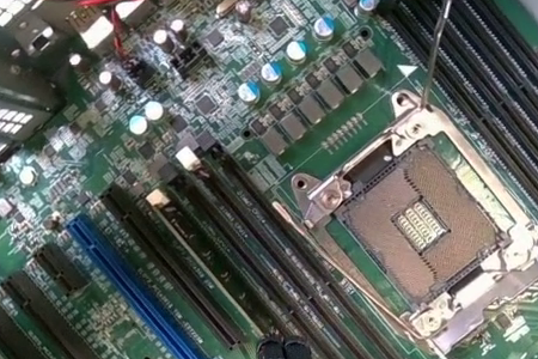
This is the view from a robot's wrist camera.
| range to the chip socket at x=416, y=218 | 8.1 inches |
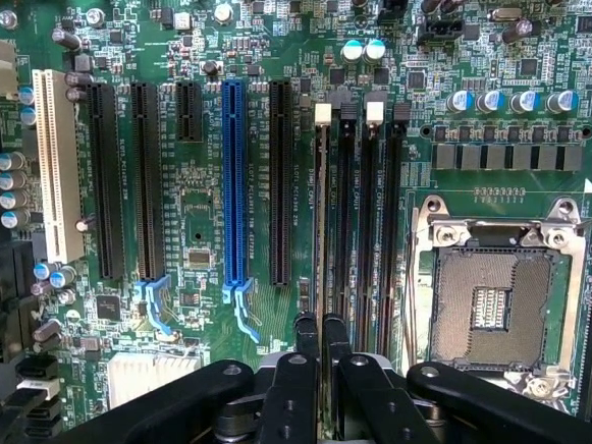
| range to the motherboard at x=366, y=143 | 6.8 inches |
